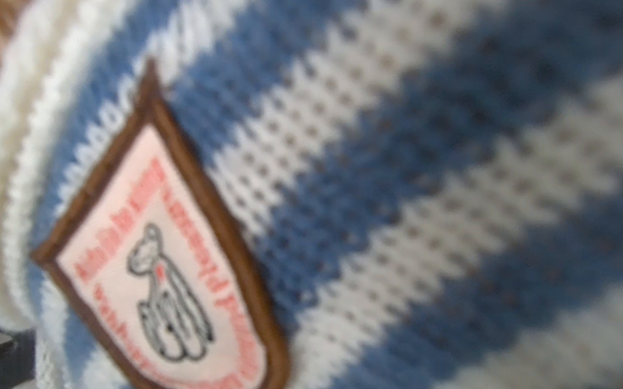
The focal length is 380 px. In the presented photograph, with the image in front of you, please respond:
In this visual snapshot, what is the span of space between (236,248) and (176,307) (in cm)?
1.5

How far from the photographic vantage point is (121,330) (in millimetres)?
60

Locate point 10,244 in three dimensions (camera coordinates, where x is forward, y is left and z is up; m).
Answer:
(0.063, 0.053, -0.008)

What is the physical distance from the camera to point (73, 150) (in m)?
0.057

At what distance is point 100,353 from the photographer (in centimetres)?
6.3

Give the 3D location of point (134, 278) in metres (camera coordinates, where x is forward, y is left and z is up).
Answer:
(0.057, 0.028, -0.013)

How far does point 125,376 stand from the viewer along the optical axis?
6.2 cm

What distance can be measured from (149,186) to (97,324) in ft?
0.091

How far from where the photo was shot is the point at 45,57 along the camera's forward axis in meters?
0.056

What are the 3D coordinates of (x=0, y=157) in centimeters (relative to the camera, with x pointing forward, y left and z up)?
(5.9, 5.1, 0.6)

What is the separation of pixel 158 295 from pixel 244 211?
0.80 inches

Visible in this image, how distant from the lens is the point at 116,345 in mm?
62

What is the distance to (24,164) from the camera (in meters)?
0.059

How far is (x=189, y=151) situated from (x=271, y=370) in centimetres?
3.1

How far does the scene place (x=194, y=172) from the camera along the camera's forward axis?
5.1cm

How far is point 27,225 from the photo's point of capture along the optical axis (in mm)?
62
